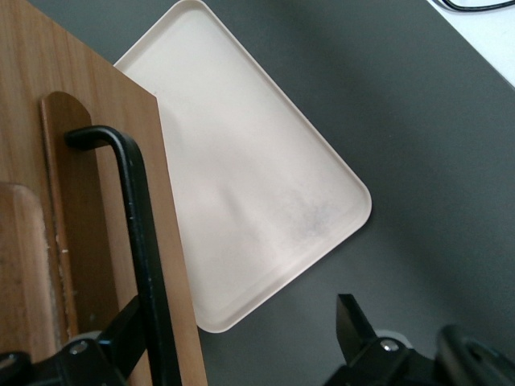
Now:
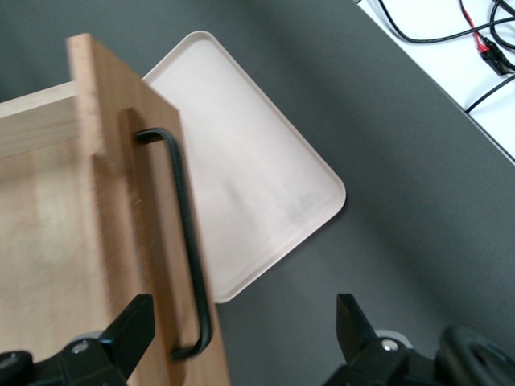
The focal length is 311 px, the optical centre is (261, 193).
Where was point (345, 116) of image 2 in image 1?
[371, 105]
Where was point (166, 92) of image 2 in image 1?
[149, 74]
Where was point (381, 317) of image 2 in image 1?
hidden
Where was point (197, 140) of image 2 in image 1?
[187, 134]
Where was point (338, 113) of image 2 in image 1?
[362, 102]
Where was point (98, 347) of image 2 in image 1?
on the gripper
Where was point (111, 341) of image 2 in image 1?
on the gripper
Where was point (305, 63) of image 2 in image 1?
[321, 38]
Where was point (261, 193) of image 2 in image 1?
[266, 200]
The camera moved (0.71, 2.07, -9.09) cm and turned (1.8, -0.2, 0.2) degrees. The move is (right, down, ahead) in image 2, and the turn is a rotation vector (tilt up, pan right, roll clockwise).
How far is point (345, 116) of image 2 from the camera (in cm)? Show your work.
Same point in image 1: (371, 105)
Lens distortion: small
Corrected for the turn = (371, 105) rotated by (-1.8, 0.2, -0.2) degrees = (371, 115)
Parallax in x = 371 - 345 = 26 px
Pixels from centre = 371 - 261 = 110 px
Depth = (focal length × move right - pixels from centre × move ahead) / parallax = (311 × 0.71 - 110 × (-9.09)) / 26 = (220.81 - (-999.9)) / 26 = 1220.71 / 26 = 47.0 cm
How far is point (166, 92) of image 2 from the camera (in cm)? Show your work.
Same point in image 1: (149, 74)
Lens distortion: small
Corrected for the turn = (149, 74) rotated by (-1.8, 0.2, -0.2) degrees = (151, 86)
Parallax in x = 151 - 166 = -15 px
Pixels from centre = 151 - 261 = -110 px
Depth = (focal length × move right - pixels from centre × move ahead) / parallax = (311 × 0.71 - (-110) × (-9.09)) / (-15) = (220.81 - 999.9) / (-15) = -779.09 / (-15) = 51.9 cm
